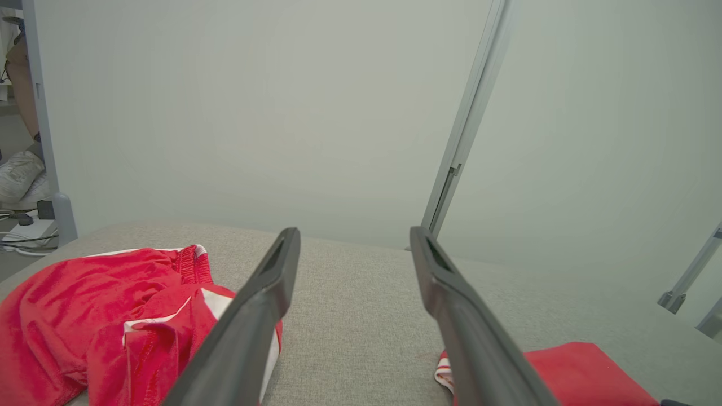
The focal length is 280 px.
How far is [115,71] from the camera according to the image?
0.600 metres

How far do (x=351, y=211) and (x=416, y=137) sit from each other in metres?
0.263

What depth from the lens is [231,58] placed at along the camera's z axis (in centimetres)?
61.9

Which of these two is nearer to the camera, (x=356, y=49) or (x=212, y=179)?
(x=356, y=49)

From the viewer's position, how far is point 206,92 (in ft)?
2.095

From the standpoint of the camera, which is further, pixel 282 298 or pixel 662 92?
pixel 662 92

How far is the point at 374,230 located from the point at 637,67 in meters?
0.841

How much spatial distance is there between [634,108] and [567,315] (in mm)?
729

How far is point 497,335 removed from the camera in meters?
0.062

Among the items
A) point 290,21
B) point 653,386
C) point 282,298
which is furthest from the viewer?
point 290,21

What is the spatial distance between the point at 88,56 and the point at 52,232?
754mm

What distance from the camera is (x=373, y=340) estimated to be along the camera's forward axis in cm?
28.5

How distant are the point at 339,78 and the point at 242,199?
39.4cm

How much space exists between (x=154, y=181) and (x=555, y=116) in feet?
3.532

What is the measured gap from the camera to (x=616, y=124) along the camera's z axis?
2.487 ft

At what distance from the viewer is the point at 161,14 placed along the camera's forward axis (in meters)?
0.572

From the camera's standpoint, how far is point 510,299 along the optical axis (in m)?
0.415

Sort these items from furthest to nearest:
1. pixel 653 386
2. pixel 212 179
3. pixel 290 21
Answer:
pixel 212 179
pixel 290 21
pixel 653 386

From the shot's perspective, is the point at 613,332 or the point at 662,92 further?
the point at 662,92

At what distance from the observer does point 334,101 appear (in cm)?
67.5

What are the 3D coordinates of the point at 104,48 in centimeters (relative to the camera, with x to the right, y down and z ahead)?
(-56.6, -36.8, 58.0)

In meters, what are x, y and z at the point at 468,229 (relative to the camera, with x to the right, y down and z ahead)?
(0.328, 0.044, 0.842)

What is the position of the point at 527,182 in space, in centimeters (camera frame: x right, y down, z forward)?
(48.6, -9.3, 80.2)
